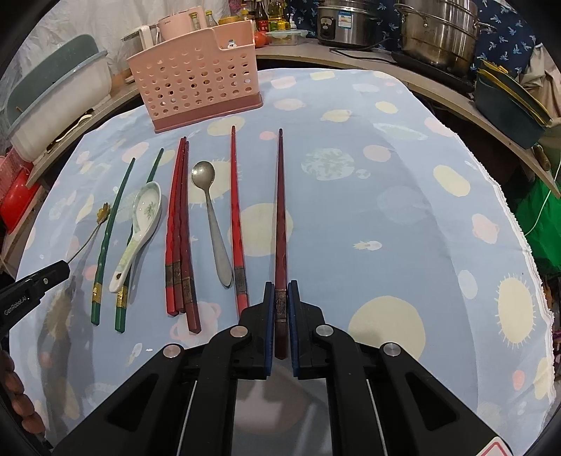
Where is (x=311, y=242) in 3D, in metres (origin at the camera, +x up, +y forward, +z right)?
(-0.005, 0.156, 0.021)

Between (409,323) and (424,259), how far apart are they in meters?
0.050

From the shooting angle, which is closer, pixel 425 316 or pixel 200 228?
pixel 425 316

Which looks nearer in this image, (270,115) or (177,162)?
(177,162)

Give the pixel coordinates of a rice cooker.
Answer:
(342,23)

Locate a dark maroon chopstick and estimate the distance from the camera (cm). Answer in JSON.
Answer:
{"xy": [280, 210], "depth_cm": 17.2}

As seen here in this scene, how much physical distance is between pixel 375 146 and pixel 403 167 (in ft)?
0.133

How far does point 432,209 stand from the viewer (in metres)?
0.156

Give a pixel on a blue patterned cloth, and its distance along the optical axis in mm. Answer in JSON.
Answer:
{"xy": [385, 210], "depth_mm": 162}

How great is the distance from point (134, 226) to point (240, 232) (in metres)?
0.109

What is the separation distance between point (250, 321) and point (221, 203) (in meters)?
0.130

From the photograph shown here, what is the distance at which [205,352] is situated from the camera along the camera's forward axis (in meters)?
0.059

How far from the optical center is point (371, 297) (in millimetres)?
127

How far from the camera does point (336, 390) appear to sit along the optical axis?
4.6 cm

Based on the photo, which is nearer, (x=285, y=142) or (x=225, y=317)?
(x=225, y=317)

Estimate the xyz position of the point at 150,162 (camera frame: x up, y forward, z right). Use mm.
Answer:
(99, 243, -178)

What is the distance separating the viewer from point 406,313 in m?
0.117

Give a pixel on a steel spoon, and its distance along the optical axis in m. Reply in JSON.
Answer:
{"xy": [210, 210], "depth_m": 0.184}

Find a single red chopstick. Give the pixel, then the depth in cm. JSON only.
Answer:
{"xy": [235, 210], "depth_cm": 17.5}

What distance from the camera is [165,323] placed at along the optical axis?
13.1cm

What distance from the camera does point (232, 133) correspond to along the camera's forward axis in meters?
0.247

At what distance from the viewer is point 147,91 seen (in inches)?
8.82
